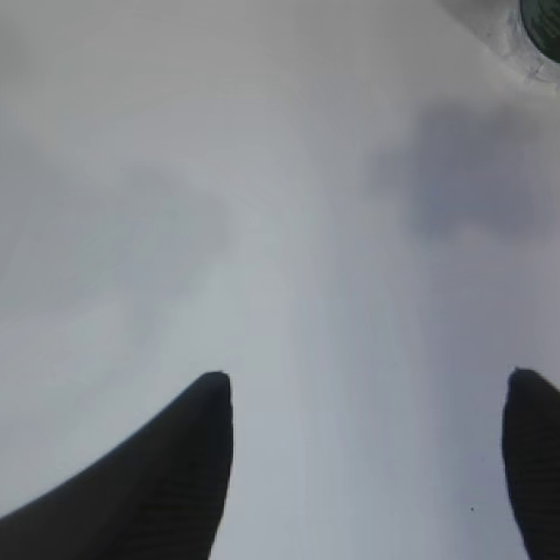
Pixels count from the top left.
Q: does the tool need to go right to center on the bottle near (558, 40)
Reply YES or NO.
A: YES
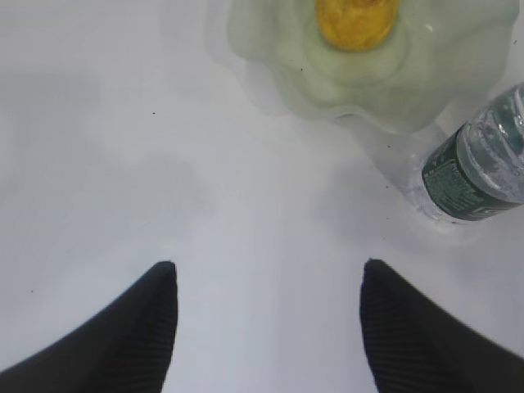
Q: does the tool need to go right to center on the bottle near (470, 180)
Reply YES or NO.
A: YES
